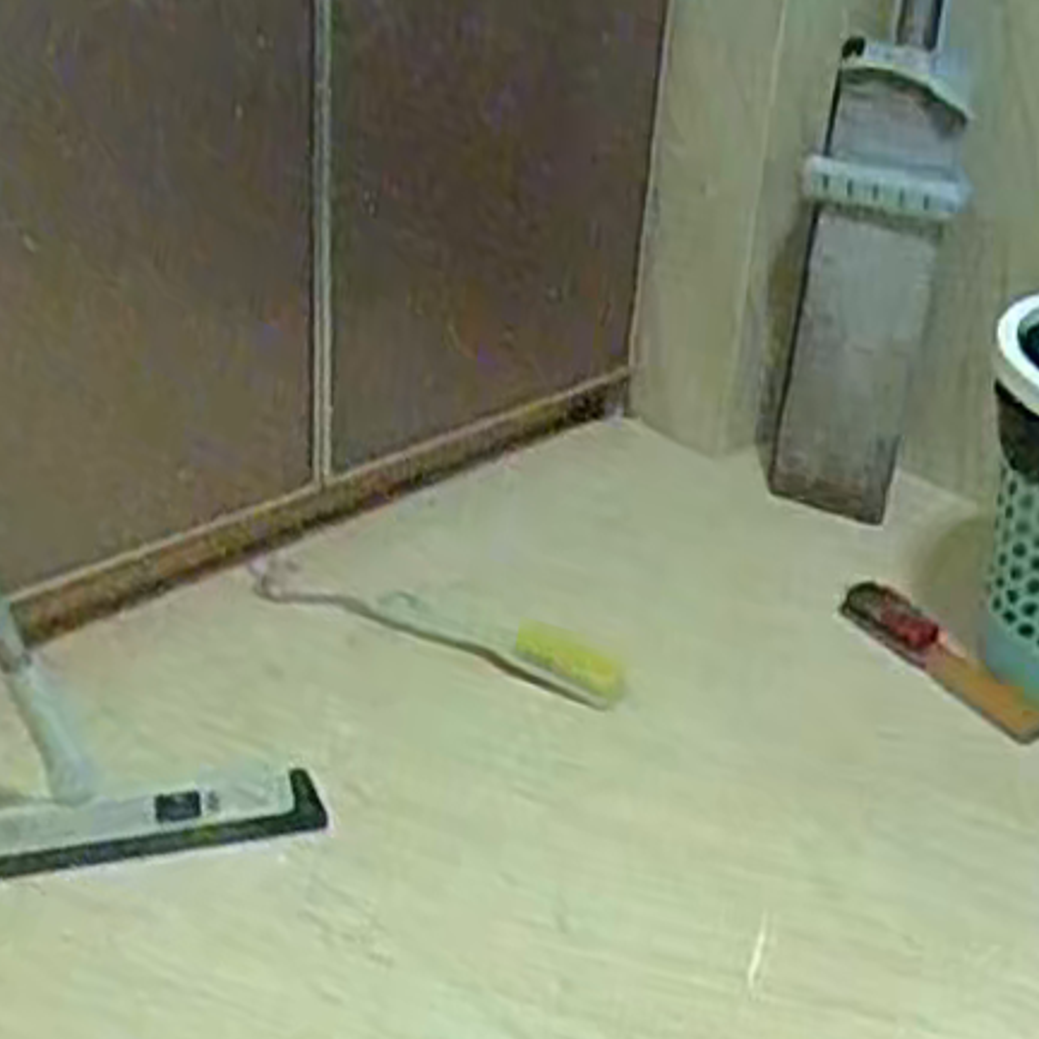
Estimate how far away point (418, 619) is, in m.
1.293
